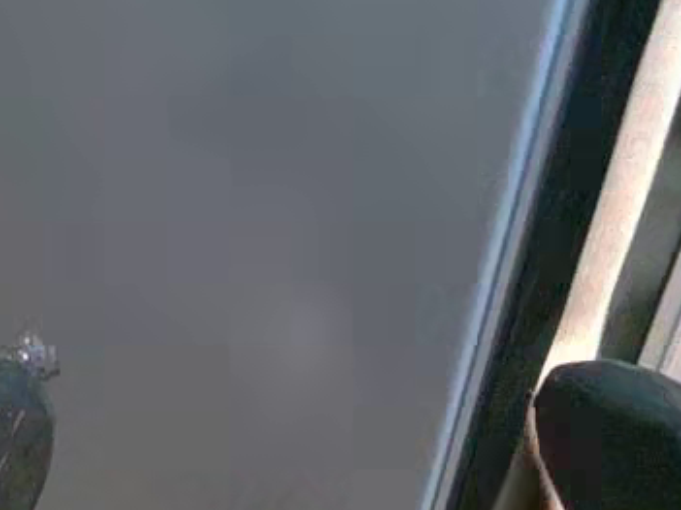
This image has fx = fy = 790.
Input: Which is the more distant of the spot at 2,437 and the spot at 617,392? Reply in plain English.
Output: Of the two, the spot at 2,437 and the spot at 617,392, the farther is the spot at 617,392.
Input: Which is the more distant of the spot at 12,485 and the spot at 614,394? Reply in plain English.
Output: Of the two, the spot at 12,485 and the spot at 614,394, the farther is the spot at 614,394.
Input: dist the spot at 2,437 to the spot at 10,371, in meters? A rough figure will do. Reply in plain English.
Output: The distance of the spot at 2,437 from the spot at 10,371 is about 0.01 m.
